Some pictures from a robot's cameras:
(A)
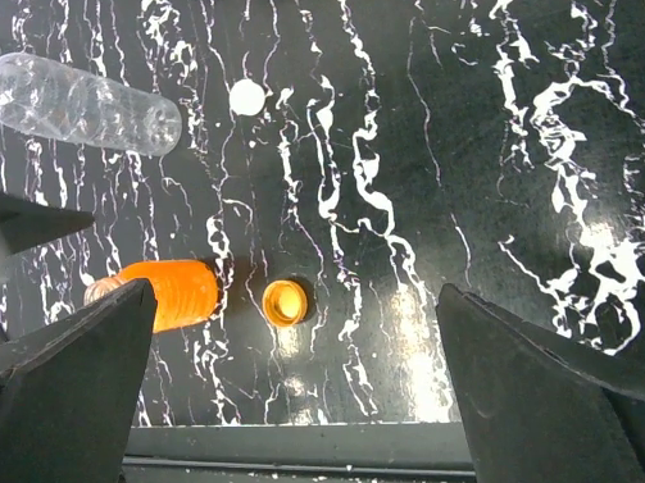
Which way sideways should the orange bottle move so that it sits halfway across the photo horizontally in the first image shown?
Right
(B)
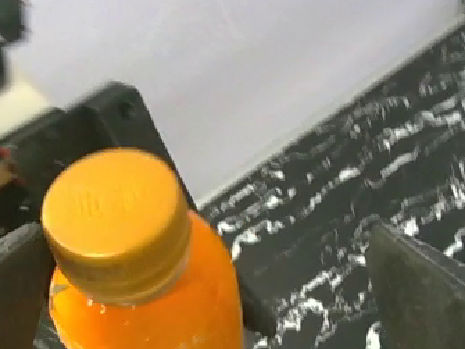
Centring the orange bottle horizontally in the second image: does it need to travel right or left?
Right
